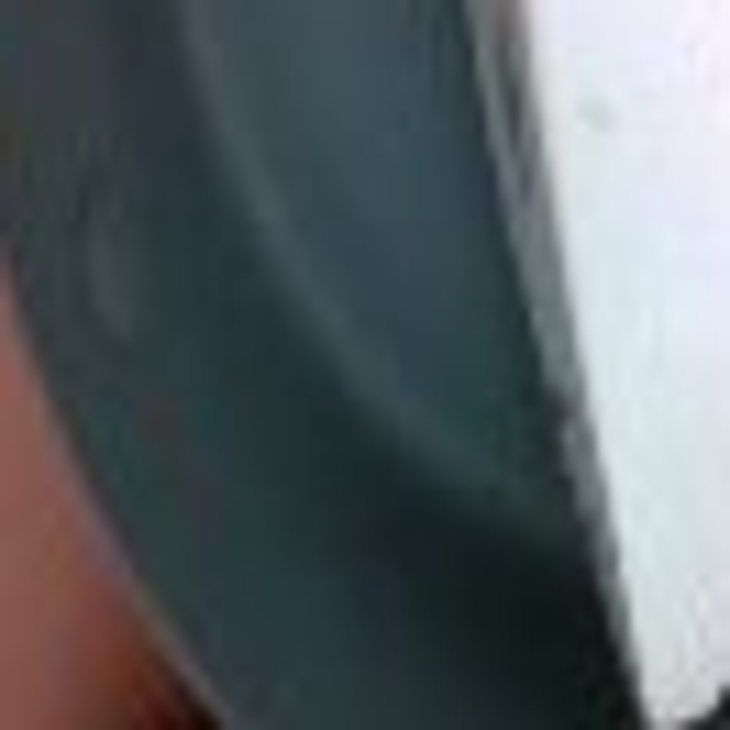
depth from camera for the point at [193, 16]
Around 13.6 centimetres
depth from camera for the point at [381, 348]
Around 14.8 centimetres
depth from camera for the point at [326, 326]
Around 14.5 centimetres
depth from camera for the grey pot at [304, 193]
Around 14.3 centimetres
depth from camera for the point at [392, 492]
Around 14.4 centimetres
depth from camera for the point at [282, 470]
Around 13.4 centimetres
